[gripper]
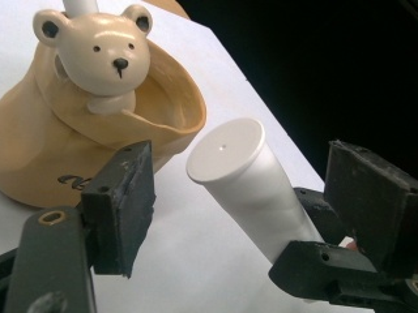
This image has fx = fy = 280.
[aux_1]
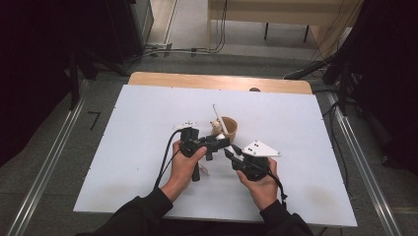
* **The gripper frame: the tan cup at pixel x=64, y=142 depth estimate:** 11.1 cm.
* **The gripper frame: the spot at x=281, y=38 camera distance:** 110.2 cm.
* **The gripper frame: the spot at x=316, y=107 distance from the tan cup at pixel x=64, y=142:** 109.3 cm.
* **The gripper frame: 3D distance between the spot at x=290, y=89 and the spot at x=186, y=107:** 104.9 cm.
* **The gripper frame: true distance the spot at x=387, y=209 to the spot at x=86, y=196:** 7.4 cm.
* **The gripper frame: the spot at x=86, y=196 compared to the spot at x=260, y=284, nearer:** The spot at x=86, y=196.
